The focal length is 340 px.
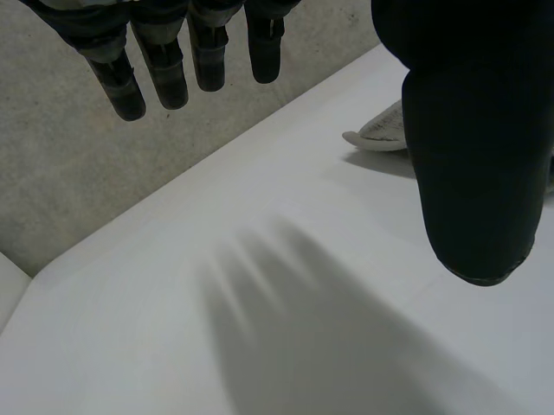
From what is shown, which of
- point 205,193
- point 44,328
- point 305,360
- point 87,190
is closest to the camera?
point 305,360

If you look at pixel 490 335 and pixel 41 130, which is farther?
pixel 41 130

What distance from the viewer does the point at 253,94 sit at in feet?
2.155

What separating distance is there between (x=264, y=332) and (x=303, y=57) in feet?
1.981

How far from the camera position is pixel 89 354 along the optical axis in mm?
280

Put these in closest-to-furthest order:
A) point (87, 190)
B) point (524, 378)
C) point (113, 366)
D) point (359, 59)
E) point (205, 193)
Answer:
point (524, 378)
point (113, 366)
point (205, 193)
point (87, 190)
point (359, 59)

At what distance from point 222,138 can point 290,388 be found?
1.815 feet

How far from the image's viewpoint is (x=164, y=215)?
48.4 cm

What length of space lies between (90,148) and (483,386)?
62.7 cm

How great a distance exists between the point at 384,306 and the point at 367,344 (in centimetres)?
2.4

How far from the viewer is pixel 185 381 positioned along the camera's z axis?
20.4cm

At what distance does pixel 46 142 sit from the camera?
0.553 m

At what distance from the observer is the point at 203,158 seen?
2.148 ft

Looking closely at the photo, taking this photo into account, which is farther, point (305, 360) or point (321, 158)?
point (321, 158)

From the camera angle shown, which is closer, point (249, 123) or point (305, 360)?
point (305, 360)

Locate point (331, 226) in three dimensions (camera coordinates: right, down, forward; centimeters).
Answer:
(4.2, 1.2, 26.3)

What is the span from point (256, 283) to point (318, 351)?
84 millimetres

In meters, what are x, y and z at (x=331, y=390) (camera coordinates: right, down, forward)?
(0.025, 0.084, 0.157)

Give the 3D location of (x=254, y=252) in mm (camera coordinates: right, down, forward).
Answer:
(-20, 35, 287)

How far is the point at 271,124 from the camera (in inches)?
24.12

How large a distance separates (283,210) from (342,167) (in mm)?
74

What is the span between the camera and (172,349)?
23.4 cm

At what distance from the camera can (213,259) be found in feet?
1.017
